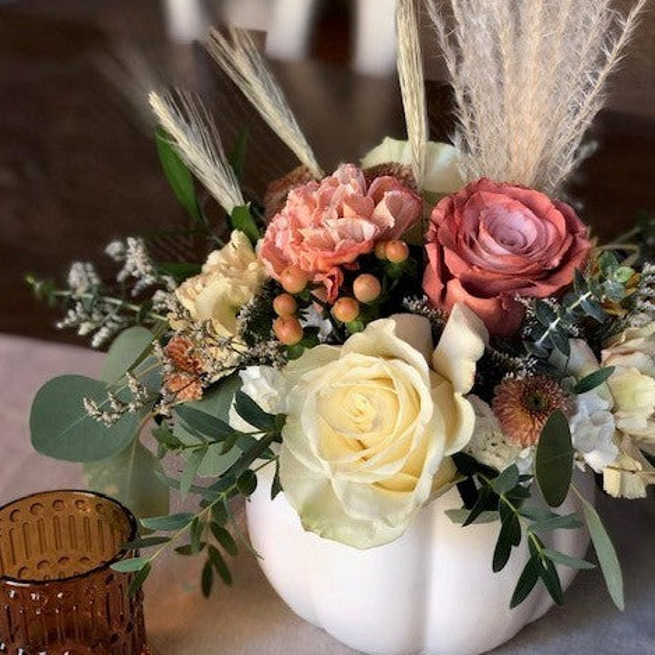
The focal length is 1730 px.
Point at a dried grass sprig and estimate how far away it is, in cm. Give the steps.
Pixel: (260, 90)
Edges: (217, 30), (321, 176)
Span in the image = sqrt((321 - 217)^2 + (176 - 30)^2) = 179 px
Actual span: about 8.1 cm
Distance from the camera = focal length * actual span / span in the image = 1730 * 8.1 / 179 = 78.3 cm
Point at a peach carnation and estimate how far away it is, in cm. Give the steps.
Pixel: (337, 225)
Edges: (263, 259), (411, 190)
Span in the image = sqrt((411 - 263)^2 + (259 - 190)^2) = 163 px
Actual span: about 6.7 cm
Distance from the camera = focal length * actual span / span in the image = 1730 * 6.7 / 163 = 71.1 cm
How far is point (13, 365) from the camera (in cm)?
99.8
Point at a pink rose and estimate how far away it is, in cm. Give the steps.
Pixel: (502, 250)
Edges: (426, 268), (587, 231)
Span in the image = sqrt((587 - 426)^2 + (268 - 231)^2) = 165 px
Actual span: about 6.7 cm
Distance from the camera = focal length * actual span / span in the image = 1730 * 6.7 / 165 = 70.2 cm
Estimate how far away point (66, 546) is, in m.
0.784
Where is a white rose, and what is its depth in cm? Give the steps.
Pixel: (377, 423)
Edges: (307, 530), (455, 306)
Span in the image = sqrt((455 - 307)^2 + (530 - 306)^2) = 268 px
Actual span: about 10.4 cm
Distance from the camera = focal length * actual span / span in the image = 1730 * 10.4 / 268 = 67.1 cm
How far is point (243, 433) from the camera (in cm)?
70.1
